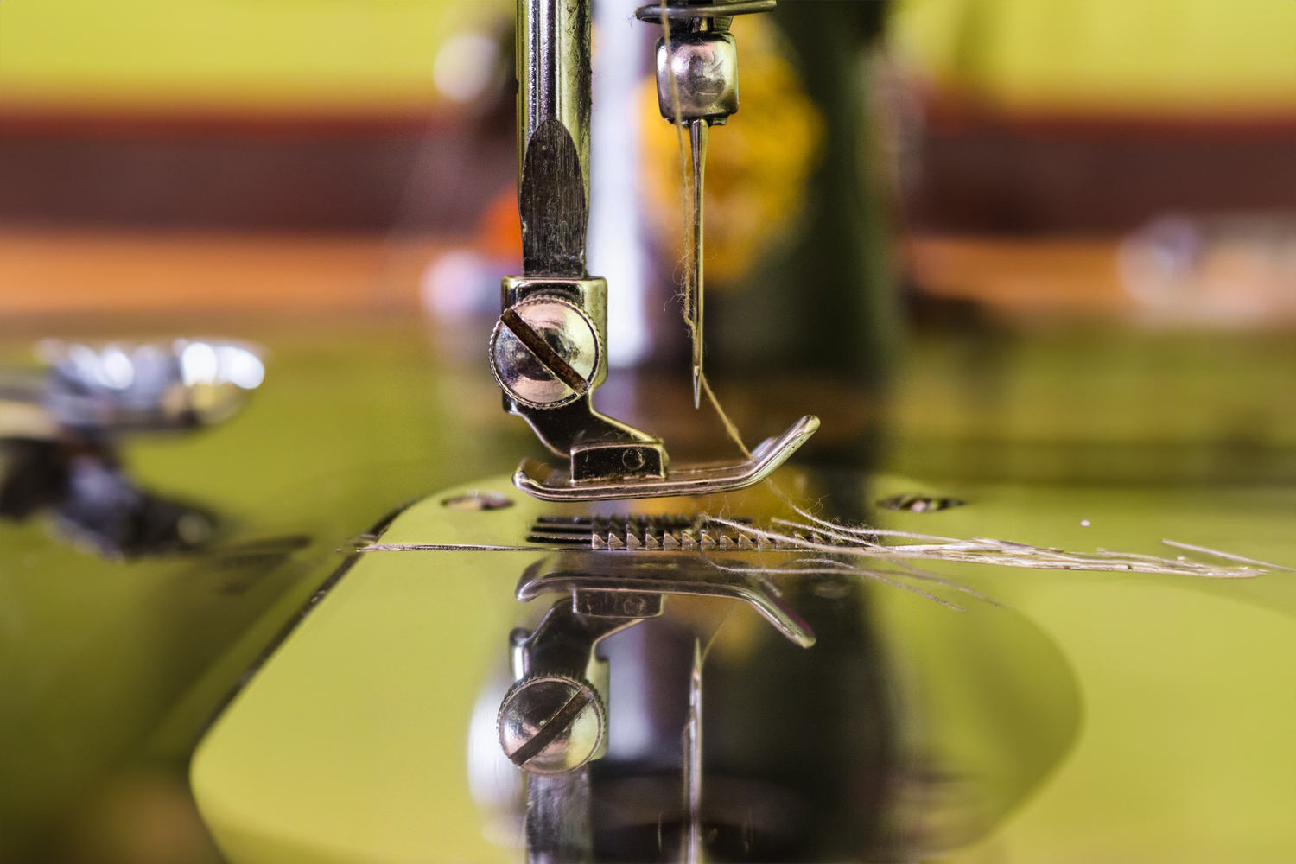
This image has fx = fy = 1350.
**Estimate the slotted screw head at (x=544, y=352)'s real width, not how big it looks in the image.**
10 mm.

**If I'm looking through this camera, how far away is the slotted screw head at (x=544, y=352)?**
121 mm.

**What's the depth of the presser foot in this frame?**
131 mm.

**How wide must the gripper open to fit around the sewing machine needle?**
1 mm.

